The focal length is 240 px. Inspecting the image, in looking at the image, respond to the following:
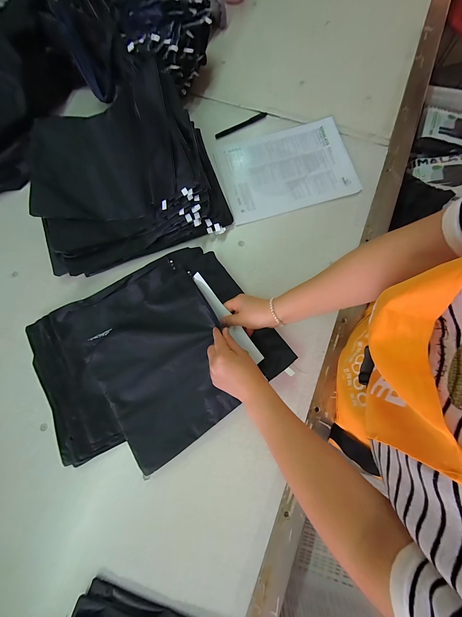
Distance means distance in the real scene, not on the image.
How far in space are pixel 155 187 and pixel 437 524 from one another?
1.924 ft

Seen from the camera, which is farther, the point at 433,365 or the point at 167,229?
the point at 167,229

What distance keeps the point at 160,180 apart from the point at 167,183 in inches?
0.64

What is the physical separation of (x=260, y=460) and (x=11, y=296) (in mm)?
603

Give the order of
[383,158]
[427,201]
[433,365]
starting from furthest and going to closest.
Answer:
[427,201]
[383,158]
[433,365]

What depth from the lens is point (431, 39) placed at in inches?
24.84

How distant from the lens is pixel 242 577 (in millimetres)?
398

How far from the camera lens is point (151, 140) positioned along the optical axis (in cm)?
46.2

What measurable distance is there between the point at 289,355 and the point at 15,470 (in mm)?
535

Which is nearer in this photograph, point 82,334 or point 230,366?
point 230,366

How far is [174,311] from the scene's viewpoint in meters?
0.460

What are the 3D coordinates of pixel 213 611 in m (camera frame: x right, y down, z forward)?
(-0.029, 0.488, 0.388)

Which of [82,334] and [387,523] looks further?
[82,334]

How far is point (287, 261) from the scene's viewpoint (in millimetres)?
515

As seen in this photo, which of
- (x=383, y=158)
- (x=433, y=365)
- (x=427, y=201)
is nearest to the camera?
(x=433, y=365)

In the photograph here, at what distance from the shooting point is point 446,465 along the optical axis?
168mm

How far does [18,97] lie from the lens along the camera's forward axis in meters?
0.537

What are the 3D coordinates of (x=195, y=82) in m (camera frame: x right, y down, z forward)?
(-0.087, -0.551, 0.586)

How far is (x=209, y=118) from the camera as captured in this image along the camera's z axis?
0.585m

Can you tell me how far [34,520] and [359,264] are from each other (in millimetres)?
671

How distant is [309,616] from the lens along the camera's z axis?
2.858 feet

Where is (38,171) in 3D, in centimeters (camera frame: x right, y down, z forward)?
(-40.2, -28.5, 50.3)

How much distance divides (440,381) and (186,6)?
0.810 metres
